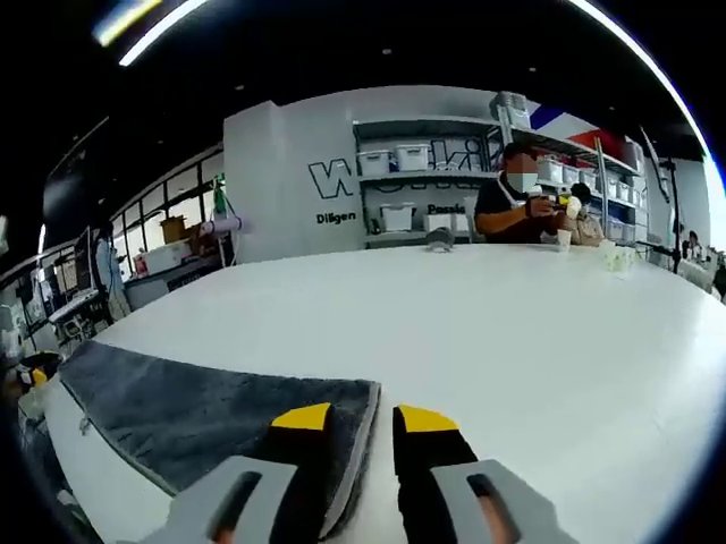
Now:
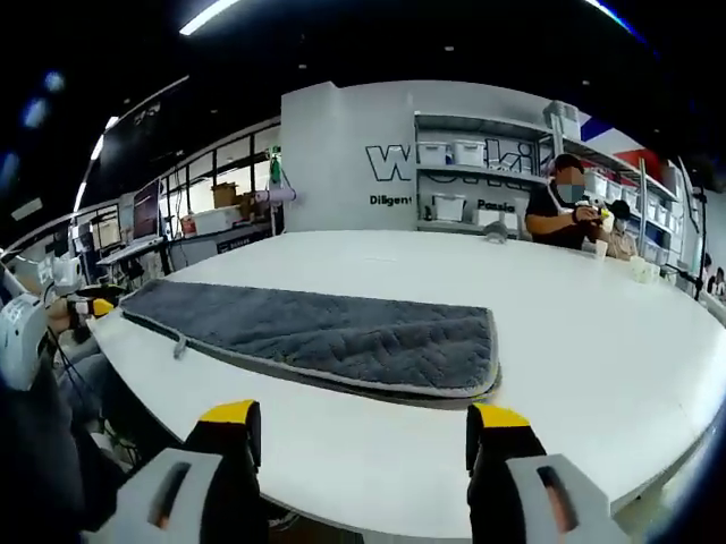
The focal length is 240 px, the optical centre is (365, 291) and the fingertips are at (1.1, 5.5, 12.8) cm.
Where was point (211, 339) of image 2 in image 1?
[101, 418]
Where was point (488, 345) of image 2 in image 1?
[353, 440]
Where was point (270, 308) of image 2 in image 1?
[147, 384]
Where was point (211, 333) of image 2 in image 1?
[99, 412]
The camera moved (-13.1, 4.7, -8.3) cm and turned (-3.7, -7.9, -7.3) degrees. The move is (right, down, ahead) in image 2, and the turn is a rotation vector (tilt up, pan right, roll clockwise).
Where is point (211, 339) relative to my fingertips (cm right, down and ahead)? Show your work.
Same point in image 1: (101, 418)
Lens distortion: too large to triangulate
Depth ≈ 25.6 cm
Right of the camera ≈ -19.5 cm
Down from the camera ≈ 6.0 cm
Offset = (right, down, depth) - fingertips = (-19.5, 6.0, 25.6) - (1.1, 5.5, 12.8) = (-20.6, 0.5, 12.8) cm
Between the fingers? no
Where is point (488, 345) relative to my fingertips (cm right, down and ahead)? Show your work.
Same point in image 1: (353, 440)
Lens distortion: too large to triangulate
Depth ≈ 21.7 cm
Right of the camera ≈ 12.5 cm
Down from the camera ≈ 5.4 cm
Offset = (right, down, depth) - fingertips = (12.5, 5.4, 21.7) - (1.1, 5.5, 12.8) = (11.4, -0.1, 8.9) cm
Between the fingers? no
